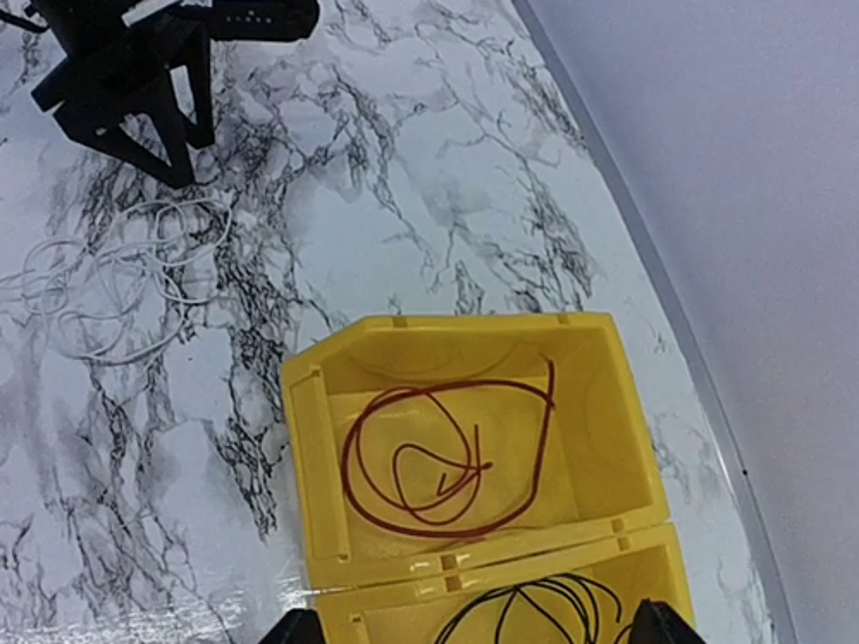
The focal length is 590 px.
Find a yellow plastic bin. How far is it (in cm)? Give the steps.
Pixel: (594, 462)
Opposite edges: (296, 464), (639, 407)
Size in pixels = √((639 − 296)² + (464 − 407)²) = 348 px
Real size ≈ 17.9 cm
Distance = focal length × real size ÷ size in pixels = 590 × 17.9 ÷ 348 = 30.3 cm
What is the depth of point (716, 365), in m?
0.450
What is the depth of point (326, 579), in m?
0.255
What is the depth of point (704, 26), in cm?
40.0
